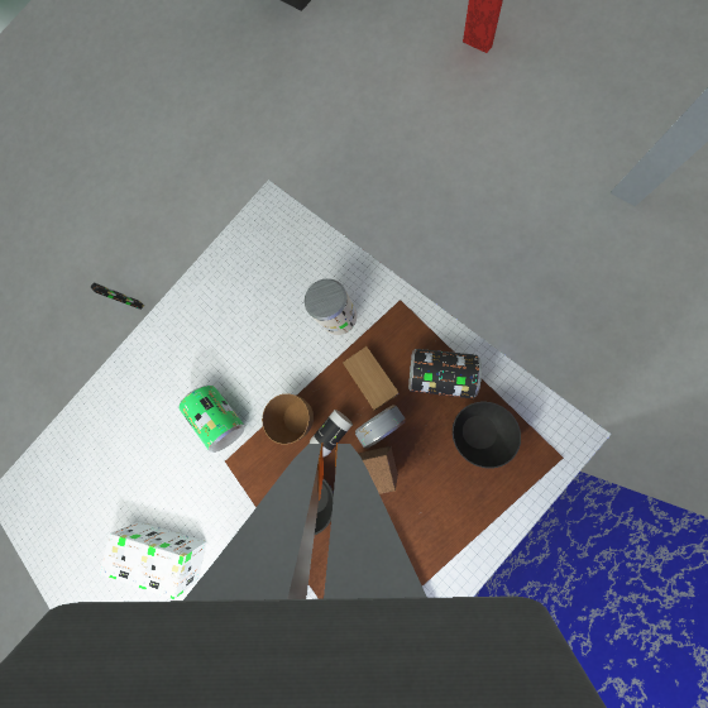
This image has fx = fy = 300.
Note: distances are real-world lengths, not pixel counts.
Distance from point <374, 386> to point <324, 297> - 179 millimeters
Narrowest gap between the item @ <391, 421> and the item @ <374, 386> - 12 millimeters
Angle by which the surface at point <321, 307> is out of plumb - 90 deg
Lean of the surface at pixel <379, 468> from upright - 90 deg
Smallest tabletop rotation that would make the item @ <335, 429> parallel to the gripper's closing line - 50 deg
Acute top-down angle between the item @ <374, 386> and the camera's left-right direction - 56 deg
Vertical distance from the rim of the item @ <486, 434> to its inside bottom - 46 millimeters
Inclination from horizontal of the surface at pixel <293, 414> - 1 deg
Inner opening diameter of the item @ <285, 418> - 83 millimeters
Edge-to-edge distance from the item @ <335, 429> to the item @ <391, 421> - 15 millimeters
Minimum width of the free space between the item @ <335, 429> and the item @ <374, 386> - 47 millimeters
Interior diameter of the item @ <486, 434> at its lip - 98 millimeters
